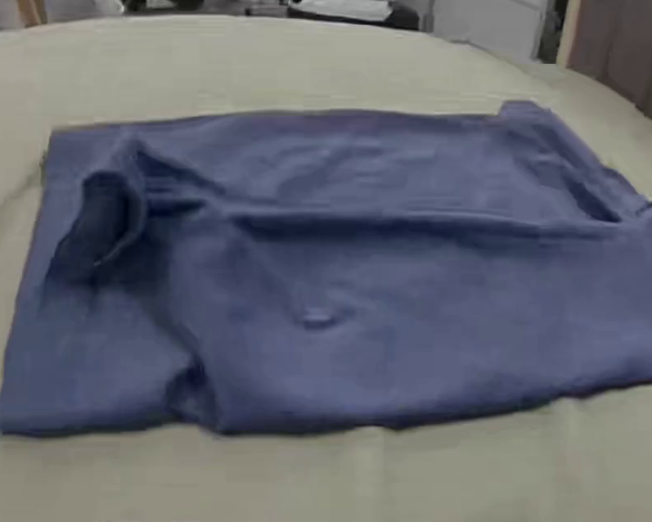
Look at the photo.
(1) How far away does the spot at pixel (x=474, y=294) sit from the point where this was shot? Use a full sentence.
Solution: From the viewpoint of this photo, the spot at pixel (x=474, y=294) is 10.8 inches away.
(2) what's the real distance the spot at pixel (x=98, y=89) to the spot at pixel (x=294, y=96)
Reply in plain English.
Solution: Straight-line distance, the spot at pixel (x=98, y=89) to the spot at pixel (x=294, y=96): 8.4 inches.
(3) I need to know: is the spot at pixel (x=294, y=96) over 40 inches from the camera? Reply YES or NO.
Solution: NO
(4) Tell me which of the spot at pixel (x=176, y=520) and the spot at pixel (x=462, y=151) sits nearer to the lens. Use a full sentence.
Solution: Of the spot at pixel (x=462, y=151) and the spot at pixel (x=176, y=520), the one nearer the lens is the spot at pixel (x=176, y=520).
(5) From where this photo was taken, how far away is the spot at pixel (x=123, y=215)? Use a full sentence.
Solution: In camera coordinates, the spot at pixel (x=123, y=215) has a depth of 9.2 inches.
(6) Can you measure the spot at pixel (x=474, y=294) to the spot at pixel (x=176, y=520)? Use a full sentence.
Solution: The 3D distance between the spot at pixel (x=474, y=294) and the spot at pixel (x=176, y=520) comes to 8.1 inches.
